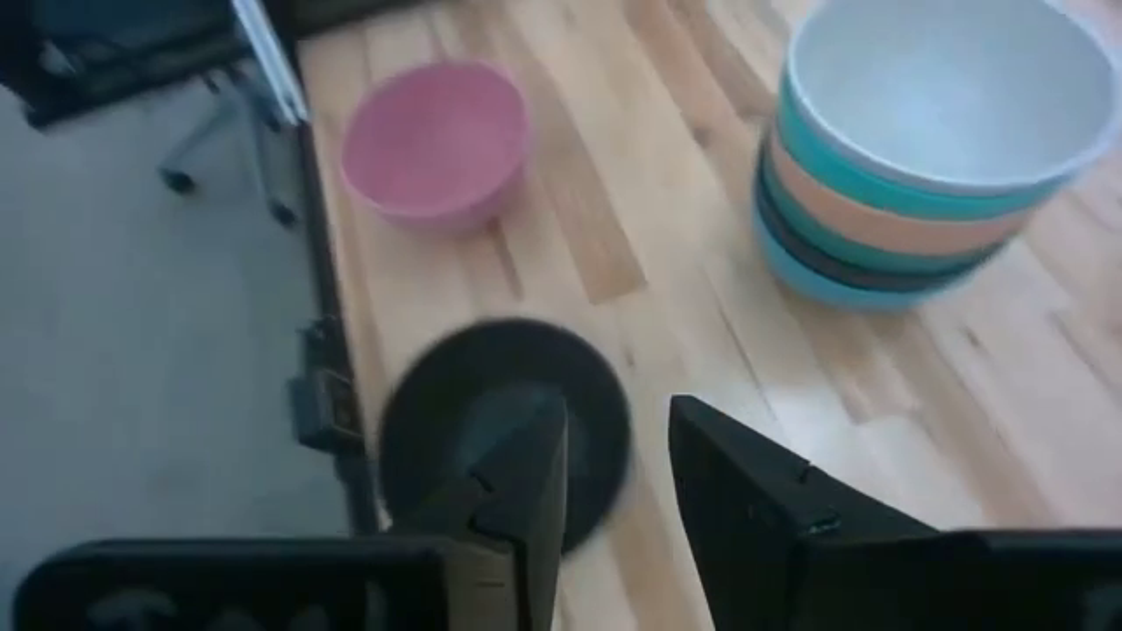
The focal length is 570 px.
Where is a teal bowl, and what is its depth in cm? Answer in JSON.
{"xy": [921, 204], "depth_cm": 26.4}
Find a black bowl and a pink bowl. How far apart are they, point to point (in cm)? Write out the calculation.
Black bowl: pixel (500, 368), depth ≈ 37.7 cm
Pink bowl: pixel (439, 132), depth ≈ 48.5 cm
Gap across the image ≈ 20.3 cm
Depth gap = 48.5 − 37.7 = 10.8 cm
Straight-line distance = √(gap across the image² + depth gap²) = √(20.3² + 10.8²) = 23.0 cm
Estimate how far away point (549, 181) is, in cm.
48.4
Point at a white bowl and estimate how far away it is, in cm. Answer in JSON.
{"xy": [956, 90], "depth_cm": 32.2}
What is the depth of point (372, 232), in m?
0.49
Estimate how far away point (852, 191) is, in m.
0.28
